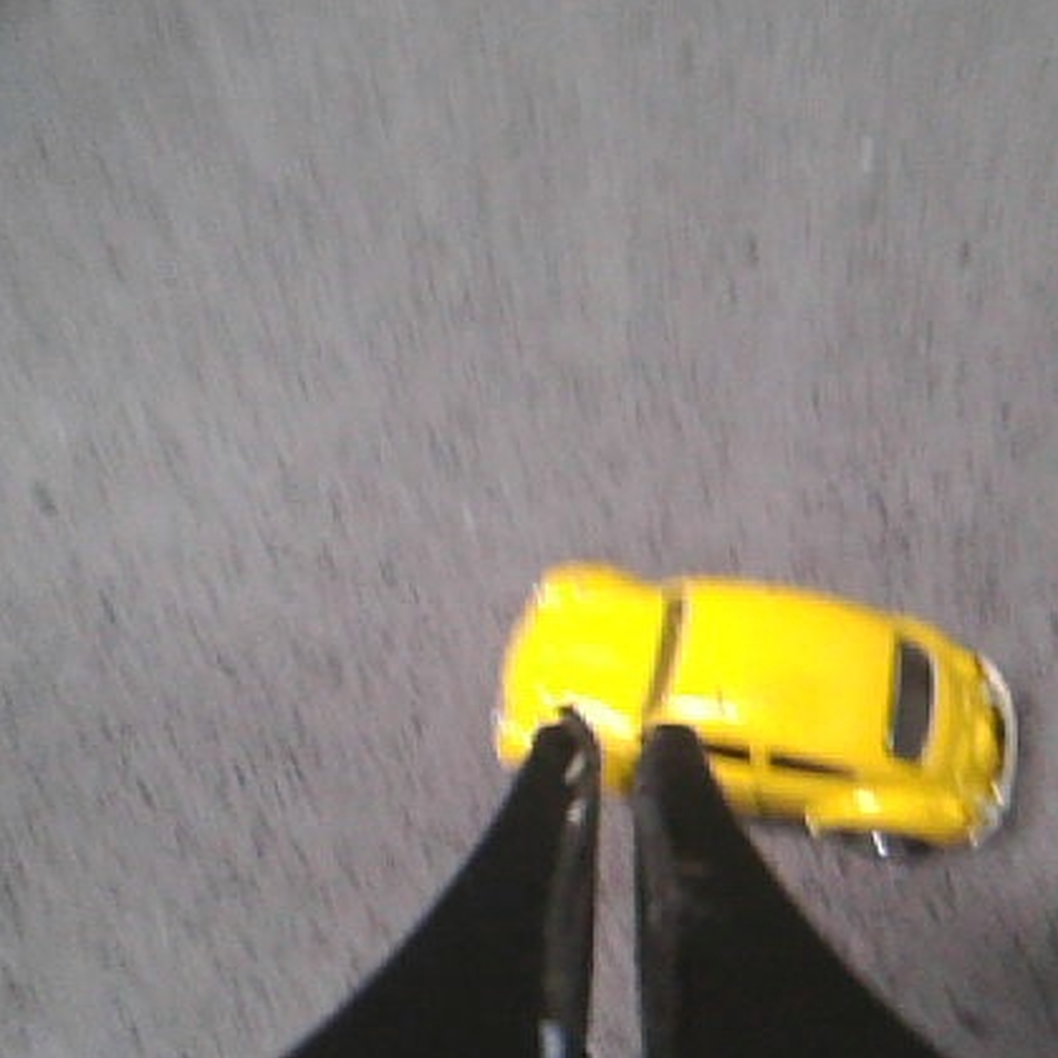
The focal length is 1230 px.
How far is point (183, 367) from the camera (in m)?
0.340
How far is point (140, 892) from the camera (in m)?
0.266
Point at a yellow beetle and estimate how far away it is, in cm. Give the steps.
Location: (839, 715)
Opposite edges: (511, 643), (1014, 762)
Apparent size = √((1014 − 511)² + (762 − 643)²) = 517 px
Physical size ≈ 10.8 cm
Depth = focal length × physical size / apparent size = 1230 × 10.8 / 517 = 25.7 cm
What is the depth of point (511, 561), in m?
0.302
